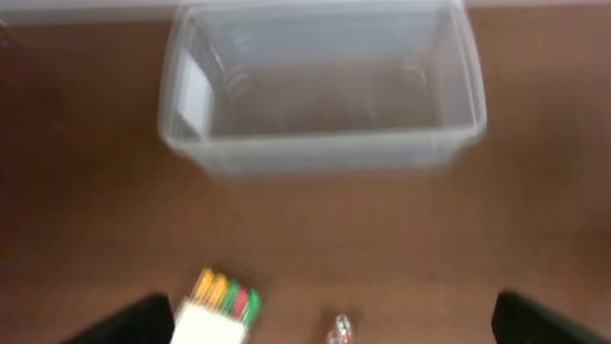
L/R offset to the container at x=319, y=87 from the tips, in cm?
My estimate is 2.3 centimetres left.
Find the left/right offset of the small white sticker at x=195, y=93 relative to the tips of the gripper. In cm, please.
About 16.3 centimetres left.
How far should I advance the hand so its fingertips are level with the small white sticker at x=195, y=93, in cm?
33.1 centimetres forward.
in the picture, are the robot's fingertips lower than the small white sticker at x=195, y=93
Yes.
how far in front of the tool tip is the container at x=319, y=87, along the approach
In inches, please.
15.9 inches ahead.
